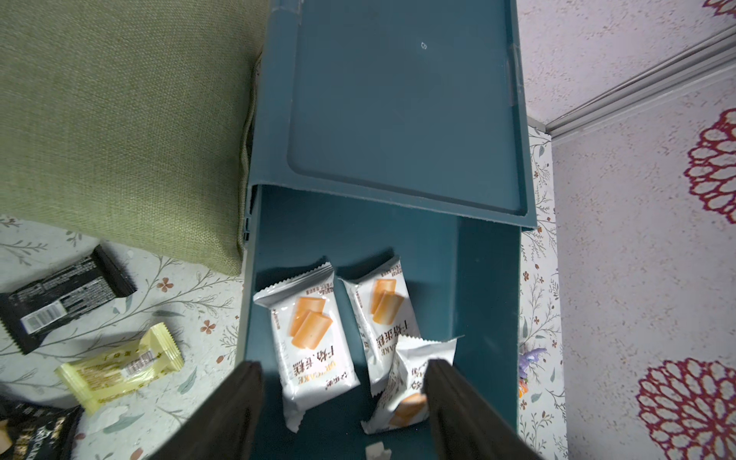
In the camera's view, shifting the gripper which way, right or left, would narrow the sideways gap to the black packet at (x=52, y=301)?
left
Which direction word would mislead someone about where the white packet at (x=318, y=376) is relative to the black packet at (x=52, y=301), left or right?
left
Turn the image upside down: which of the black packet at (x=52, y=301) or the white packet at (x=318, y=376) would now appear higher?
the white packet
